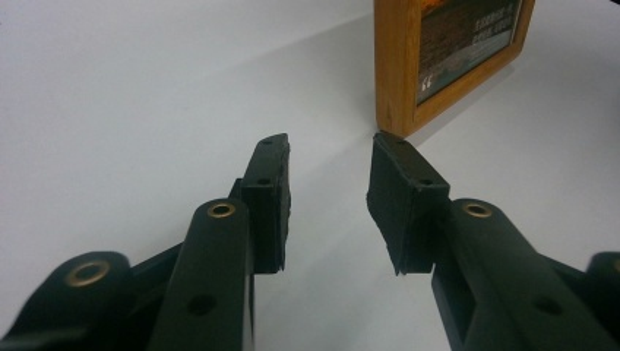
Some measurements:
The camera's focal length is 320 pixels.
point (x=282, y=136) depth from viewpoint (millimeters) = 112
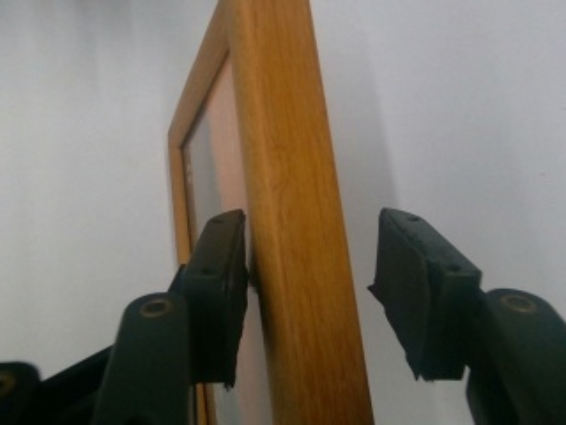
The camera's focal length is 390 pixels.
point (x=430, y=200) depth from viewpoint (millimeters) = 202
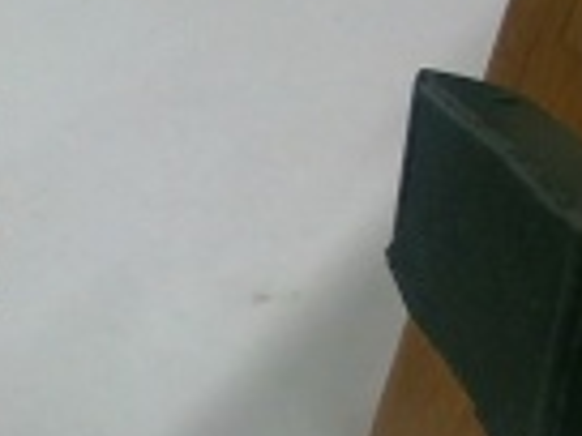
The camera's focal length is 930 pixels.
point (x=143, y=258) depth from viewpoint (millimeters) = 234
